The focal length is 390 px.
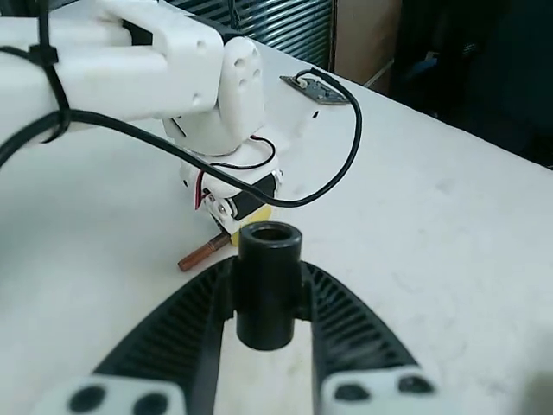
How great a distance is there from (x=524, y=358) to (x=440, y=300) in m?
0.063

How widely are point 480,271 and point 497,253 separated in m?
0.026

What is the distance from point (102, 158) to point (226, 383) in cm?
25.3

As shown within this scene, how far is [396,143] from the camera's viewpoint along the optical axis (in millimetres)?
421

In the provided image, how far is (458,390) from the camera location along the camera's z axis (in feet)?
0.820

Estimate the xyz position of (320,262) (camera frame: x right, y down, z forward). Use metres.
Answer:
(0.029, 0.044, 0.311)

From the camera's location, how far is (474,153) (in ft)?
1.364

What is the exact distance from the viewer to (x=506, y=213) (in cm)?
35.7

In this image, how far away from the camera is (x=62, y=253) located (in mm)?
308

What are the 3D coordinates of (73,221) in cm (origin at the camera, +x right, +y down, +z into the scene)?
(-17.8, 1.2, 33.0)

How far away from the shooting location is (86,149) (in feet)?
1.287

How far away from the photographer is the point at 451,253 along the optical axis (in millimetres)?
323

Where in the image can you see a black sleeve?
(267, 293)

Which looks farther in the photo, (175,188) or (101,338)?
(175,188)

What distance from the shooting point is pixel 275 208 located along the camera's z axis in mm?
348

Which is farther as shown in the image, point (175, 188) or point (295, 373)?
point (175, 188)

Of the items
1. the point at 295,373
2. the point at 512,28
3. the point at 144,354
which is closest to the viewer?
the point at 144,354

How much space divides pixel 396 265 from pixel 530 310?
10.0 cm
